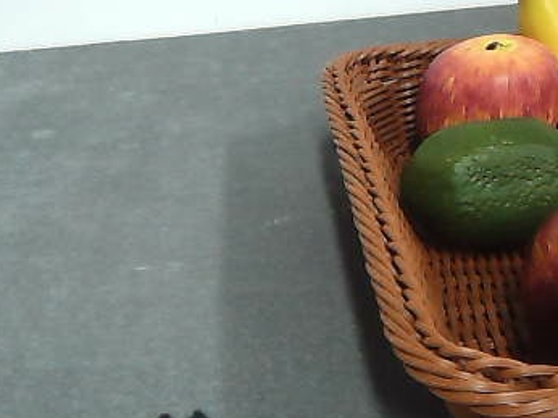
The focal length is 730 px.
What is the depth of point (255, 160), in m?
0.461
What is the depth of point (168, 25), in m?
0.699
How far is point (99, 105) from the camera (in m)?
0.576
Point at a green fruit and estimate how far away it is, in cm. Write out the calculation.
Pixel: (481, 184)
Opposite edges: (499, 120), (499, 247)
Size in pixels = 247 − 120 = 127 px
Actual size ≈ 5.6 cm
Depth = focal length × actual size / size in pixels = 730 × 5.6 / 127 = 32.2 cm
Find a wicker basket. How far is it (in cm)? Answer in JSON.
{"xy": [370, 81], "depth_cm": 42.4}
